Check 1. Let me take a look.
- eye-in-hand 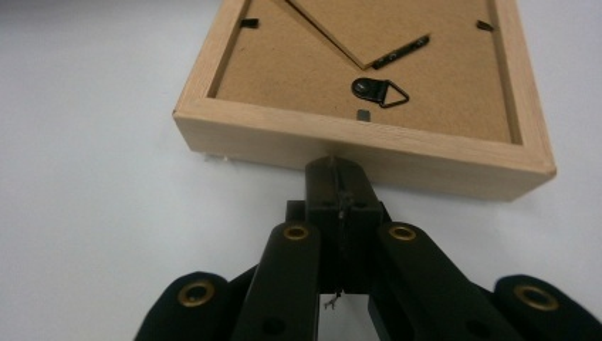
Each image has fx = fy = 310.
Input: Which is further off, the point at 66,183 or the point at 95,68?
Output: point at 95,68
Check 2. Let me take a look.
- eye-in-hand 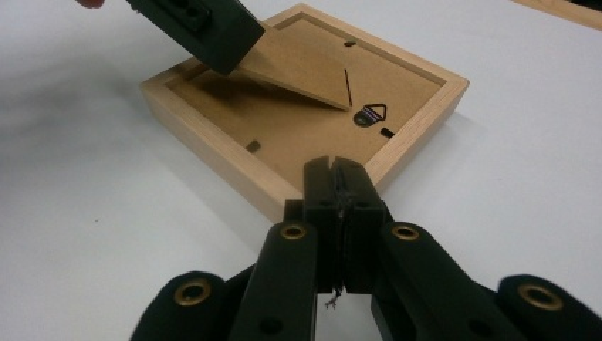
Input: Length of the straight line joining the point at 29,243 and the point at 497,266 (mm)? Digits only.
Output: 203
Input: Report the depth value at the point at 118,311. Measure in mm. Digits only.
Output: 118
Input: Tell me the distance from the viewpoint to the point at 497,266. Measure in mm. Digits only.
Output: 132
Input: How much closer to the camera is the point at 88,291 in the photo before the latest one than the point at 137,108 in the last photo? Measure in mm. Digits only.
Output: 59
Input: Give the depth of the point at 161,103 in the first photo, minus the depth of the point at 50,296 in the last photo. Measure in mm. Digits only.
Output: 51
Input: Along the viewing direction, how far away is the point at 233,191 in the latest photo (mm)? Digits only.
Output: 152
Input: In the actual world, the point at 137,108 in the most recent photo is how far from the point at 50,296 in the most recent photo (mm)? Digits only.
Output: 108
